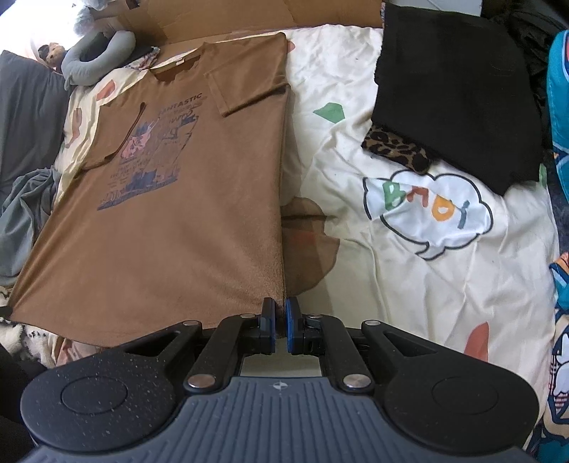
Question: What depth would a depth sensor at the camera report for the folded black garment at (455,89) (inches)?
Answer: 9.8 inches

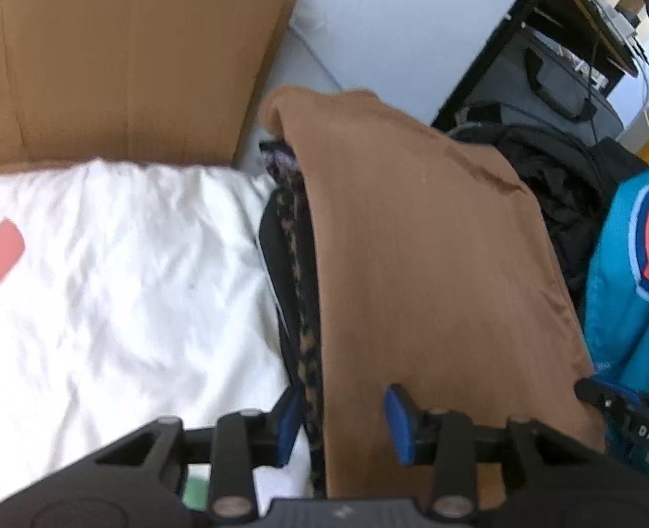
Question: What depth would a depth sensor at the camera report for the folded brown garment at (429,264) (inches)?
Answer: 7.5 inches

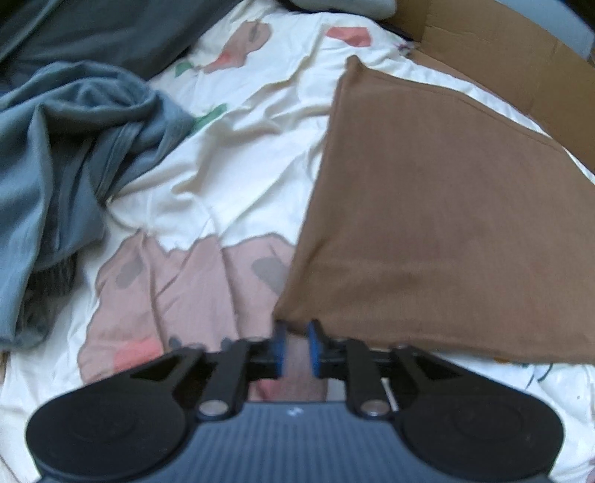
Question: What depth would a depth sensor at the camera report for the patterned cream bedsheet at (222,167) (inches)?
Answer: 8.8 inches

